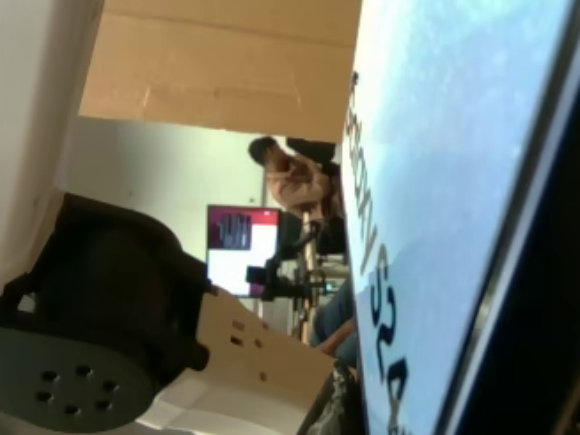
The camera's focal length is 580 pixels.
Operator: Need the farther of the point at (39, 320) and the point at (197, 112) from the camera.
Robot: the point at (197, 112)
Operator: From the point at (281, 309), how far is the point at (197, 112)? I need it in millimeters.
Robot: Somewhere around 2183 mm.
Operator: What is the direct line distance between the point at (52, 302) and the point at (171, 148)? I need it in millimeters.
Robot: I get 3339 mm.
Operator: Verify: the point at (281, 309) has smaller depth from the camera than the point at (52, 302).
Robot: no
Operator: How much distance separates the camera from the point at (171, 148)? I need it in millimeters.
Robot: It's 3537 mm away.
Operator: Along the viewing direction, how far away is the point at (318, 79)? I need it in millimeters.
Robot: 831 mm.
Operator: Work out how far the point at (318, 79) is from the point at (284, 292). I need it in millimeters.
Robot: Somewhere around 2117 mm.
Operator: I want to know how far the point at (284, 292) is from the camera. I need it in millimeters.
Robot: Around 2872 mm.
